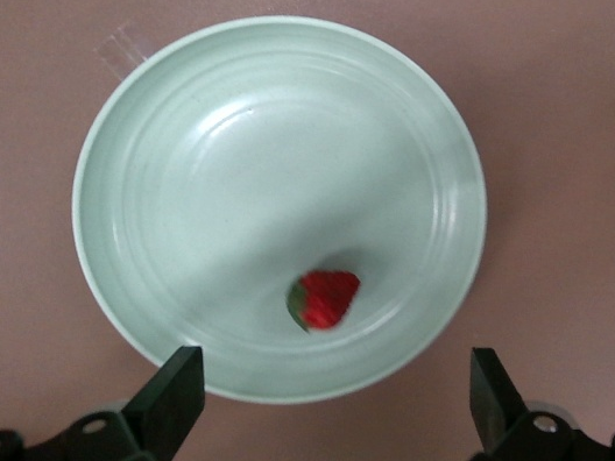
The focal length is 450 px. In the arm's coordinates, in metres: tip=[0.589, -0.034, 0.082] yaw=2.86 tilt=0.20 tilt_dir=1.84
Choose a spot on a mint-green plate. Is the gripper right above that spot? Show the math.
Mint-green plate: at (274, 149)
Going straight down, the gripper lands at: (331, 260)
Gap right in the picture ~ -0.025 m
Gap up in the picture ~ 0.062 m
Picture right, in the arm's axes = (cos(yaw), sin(yaw)) = (cos(2.86), sin(2.86)) = (-0.961, 0.278)
Picture up, in the arm's axes = (-sin(yaw), cos(yaw)) = (-0.278, -0.961)
Move = gap right * picture right + gap up * picture up = -0.025 * (-0.961, 0.278) + 0.062 * (-0.278, -0.961) = (0.007, -0.067) m
New position = tip + move = (0.589, -0.034) + (0.007, -0.067) = (0.596, -0.101) m
Distance to move = sqrt(0.007**2 + (-0.067)**2) = 0.067 m
Lined up (within 0.02 m)? 0.067 >= 0.02, so no
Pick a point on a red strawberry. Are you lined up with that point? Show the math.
Red strawberry: at (318, 300)
Going straight down, the gripper lands at: (331, 260)
Gap right in the picture ~ -0.007 m
Gap up in the picture ~ -0.010 m
Picture right, in the arm's axes = (cos(yaw), sin(yaw)) = (cos(2.86), sin(2.86)) = (-0.961, 0.278)
Picture up, in the arm's axes = (-sin(yaw), cos(yaw)) = (-0.278, -0.961)
Move = gap right * picture right + gap up * picture up = -0.007 * (-0.961, 0.278) + (-0.010) * (-0.278, -0.961) = (0.010, 0.008) m
New position = tip + move = (0.589, -0.034) + (0.010, 0.008) = (0.599, -0.026) m
Distance to move = sqrt(0.010**2 + 0.008**2) = 0.013 m
Lined up (within 0.02 m)? 0.013 < 0.02, so yes
